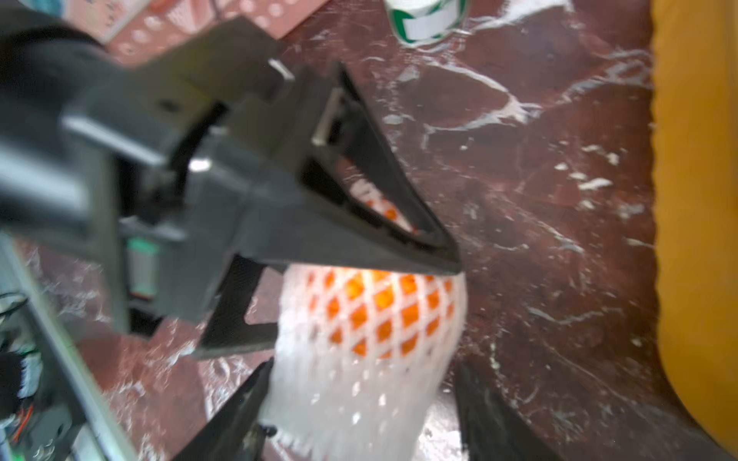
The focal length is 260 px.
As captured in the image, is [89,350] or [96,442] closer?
[96,442]

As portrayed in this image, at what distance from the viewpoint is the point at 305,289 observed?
8.9 cm

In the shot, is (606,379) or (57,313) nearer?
(606,379)

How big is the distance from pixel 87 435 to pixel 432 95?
399 millimetres

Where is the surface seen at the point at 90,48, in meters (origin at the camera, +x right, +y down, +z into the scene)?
(-0.073, -0.045, 0.069)

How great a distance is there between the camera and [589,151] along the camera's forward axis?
134 mm

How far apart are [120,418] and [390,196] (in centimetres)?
30.7

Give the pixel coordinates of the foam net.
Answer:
[359, 371]

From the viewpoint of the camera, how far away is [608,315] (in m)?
0.120

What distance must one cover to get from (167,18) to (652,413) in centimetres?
34.2

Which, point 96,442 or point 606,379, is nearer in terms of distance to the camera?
point 606,379

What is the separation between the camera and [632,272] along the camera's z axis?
12.0cm

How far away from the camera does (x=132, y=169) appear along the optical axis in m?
0.046

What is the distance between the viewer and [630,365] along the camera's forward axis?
115 mm

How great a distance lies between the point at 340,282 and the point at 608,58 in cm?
18.0

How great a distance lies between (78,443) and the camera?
0.781 ft

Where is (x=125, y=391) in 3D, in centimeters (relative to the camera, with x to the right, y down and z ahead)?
(-21.1, 13.6, 22.9)

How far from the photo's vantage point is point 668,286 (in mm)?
103
